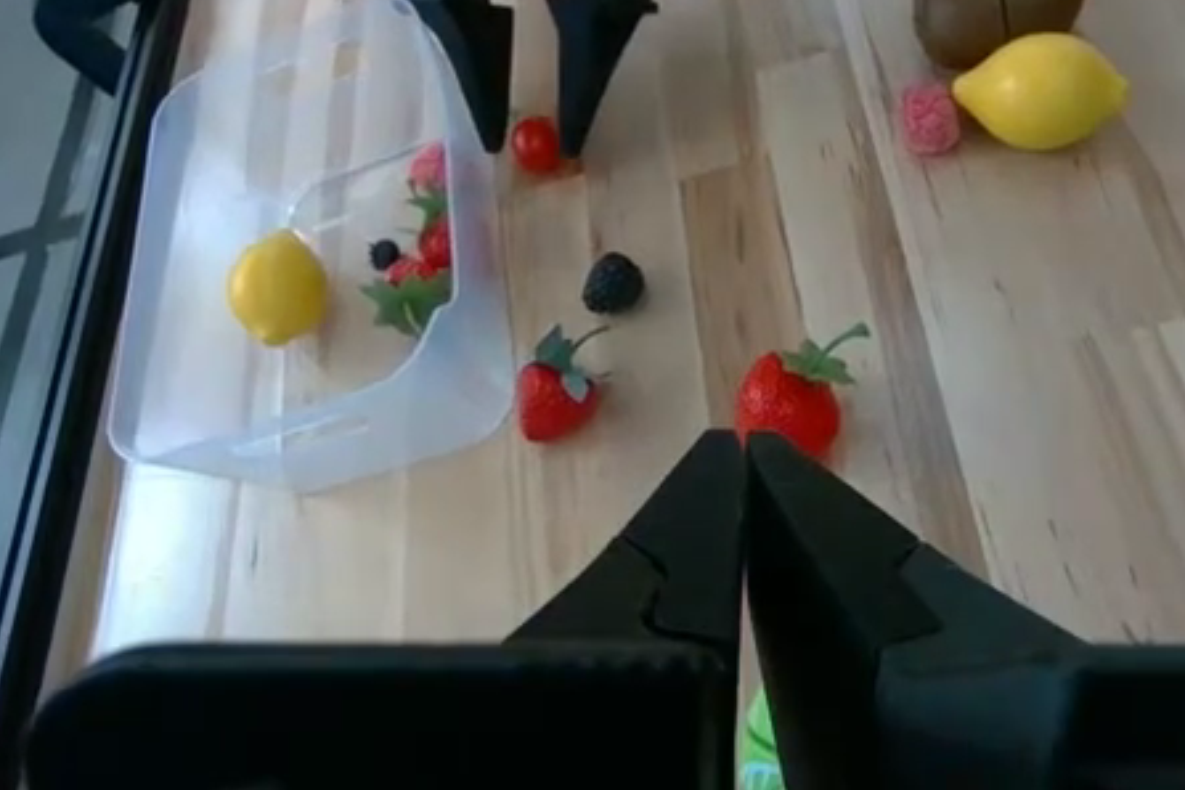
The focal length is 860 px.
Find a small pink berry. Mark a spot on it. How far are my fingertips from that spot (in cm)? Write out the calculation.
Where the fingertips would meet: pixel (757, 476), depth ≈ 11.0 cm
Small pink berry: pixel (926, 102), depth ≈ 34.2 cm
Forward = object depth - fingertip depth = 34.2 - 11.0 = 23.2 cm
Right of the fingertips ≈ 8.9 cm
Down from the fingertips ≈ -10.9 cm
Total distance = sqrt(forward^2 + right^2 + down^2) = sqrt(23.2^2 + 8.9^2 + (-10.9)^2) = 27.1 cm
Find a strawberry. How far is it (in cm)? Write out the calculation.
Location: (786, 401)
Edges: (753, 364), (832, 389)
Size in pixels = sqrt((832 - 753)^2 + (389 - 364)^2) = 83 px
Real size ≈ 2.8 cm
Distance from the camera = focal length * real size / size in pixels = 860 * 2.8 / 83 = 29.0 cm
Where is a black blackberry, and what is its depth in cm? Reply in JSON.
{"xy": [613, 287], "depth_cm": 35.0}
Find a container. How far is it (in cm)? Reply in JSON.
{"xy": [290, 131], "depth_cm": 47.2}
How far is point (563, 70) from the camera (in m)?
0.369
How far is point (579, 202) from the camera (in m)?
0.392
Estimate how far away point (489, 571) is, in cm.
32.9
